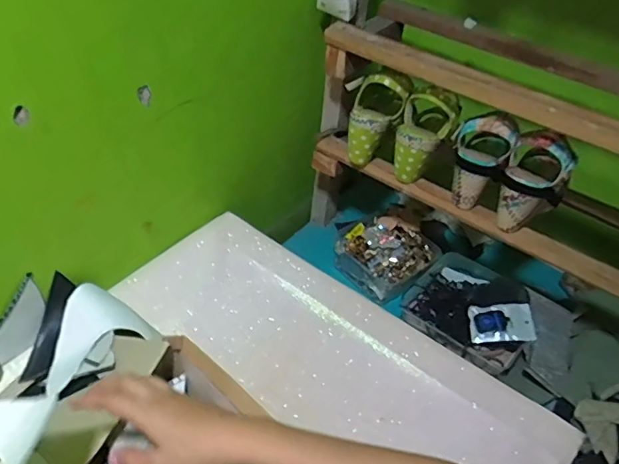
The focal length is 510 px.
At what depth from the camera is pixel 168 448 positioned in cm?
39.5

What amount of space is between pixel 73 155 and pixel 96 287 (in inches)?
7.89

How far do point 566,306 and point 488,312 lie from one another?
0.164 metres

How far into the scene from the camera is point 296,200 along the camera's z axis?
3.367 feet

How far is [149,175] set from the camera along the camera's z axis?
688 millimetres

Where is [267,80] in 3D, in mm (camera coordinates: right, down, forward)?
(-68, -244, 820)

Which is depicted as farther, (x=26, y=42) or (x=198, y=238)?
(x=198, y=238)

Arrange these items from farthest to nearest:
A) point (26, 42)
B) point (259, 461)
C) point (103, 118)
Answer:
1. point (103, 118)
2. point (26, 42)
3. point (259, 461)

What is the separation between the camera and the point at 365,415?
63.8 cm

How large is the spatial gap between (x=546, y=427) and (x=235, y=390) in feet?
1.271

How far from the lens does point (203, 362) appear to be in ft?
1.888

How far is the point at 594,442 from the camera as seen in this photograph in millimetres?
757

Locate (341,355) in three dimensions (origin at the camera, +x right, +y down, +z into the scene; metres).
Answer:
(0.043, 0.167, 0.687)

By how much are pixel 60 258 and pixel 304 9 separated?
1.674ft

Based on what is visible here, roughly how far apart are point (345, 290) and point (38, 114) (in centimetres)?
45.8

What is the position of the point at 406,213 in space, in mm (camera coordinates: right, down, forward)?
(221, -43, 1157)

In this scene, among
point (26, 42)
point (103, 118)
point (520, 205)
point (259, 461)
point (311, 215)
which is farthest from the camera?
point (311, 215)

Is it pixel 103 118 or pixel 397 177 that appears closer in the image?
pixel 103 118

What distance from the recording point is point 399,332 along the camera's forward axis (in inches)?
28.25

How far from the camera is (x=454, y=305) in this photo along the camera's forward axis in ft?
2.796

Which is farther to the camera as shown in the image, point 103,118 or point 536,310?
point 536,310

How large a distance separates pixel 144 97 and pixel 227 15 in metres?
0.174

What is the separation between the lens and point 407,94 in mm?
776
